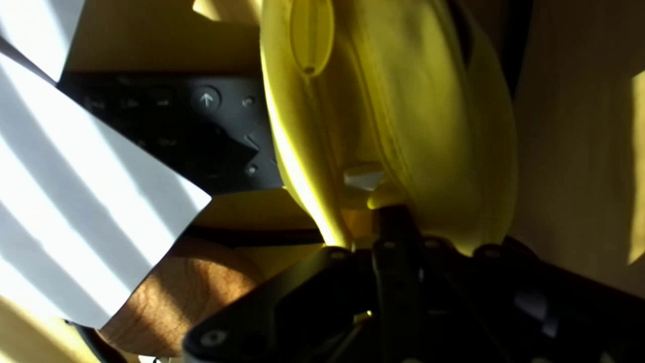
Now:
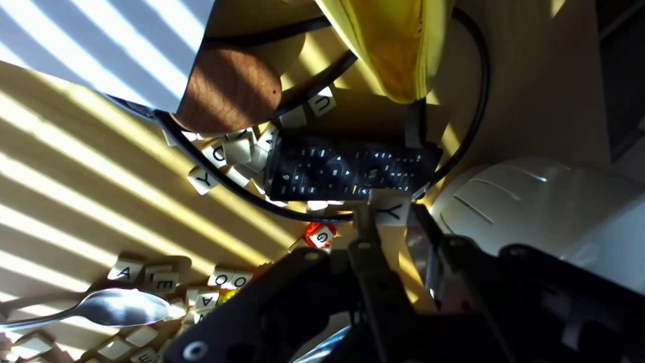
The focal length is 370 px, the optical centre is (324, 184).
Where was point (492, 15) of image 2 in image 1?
[560, 254]
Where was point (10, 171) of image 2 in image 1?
out of view
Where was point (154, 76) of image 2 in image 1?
[79, 285]
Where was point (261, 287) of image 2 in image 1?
on the gripper
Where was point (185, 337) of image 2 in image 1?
on the gripper
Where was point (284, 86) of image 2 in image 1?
hidden
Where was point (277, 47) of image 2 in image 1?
[282, 249]
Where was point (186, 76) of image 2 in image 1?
[127, 292]
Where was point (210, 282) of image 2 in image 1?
out of view
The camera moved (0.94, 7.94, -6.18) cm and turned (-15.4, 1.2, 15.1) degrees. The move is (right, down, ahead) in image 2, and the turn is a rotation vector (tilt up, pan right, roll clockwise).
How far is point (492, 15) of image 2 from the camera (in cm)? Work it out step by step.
In image 1: (560, 254)
Lens distortion: small
With the camera's turn undone = (560, 254) rotated by (15.4, -1.2, -15.1) degrees = (548, 92)
Parallax in y = 92 - 15 = 77 px
Pixels from centre = 92 - 184 = -92 px
Depth = (focal length * move down - pixels from centre * move ahead) / parallax = (370 * 7.94 - (-92) * (-6.18)) / 77 = (2937.8 - 568.56) / 77 = 2369.24 / 77 = 30.8 cm
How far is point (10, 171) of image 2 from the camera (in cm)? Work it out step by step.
In image 1: out of view, so can't triangulate
Estimated depth: about 21.9 cm
